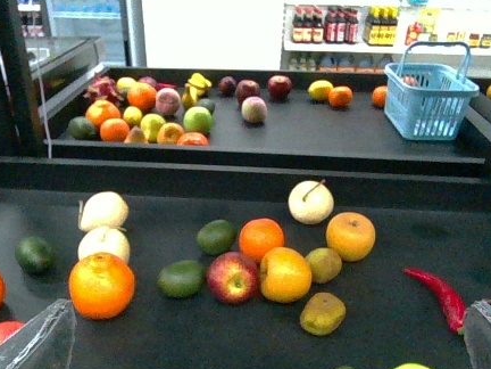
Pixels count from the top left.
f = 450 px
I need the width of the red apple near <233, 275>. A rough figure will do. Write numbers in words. eight centimetres
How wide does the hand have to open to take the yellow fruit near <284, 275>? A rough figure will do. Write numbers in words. eight centimetres
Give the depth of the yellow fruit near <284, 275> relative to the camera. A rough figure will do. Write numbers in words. sixty-nine centimetres
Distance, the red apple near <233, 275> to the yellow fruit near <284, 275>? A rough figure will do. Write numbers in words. eight centimetres
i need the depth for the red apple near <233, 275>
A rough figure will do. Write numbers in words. sixty-nine centimetres
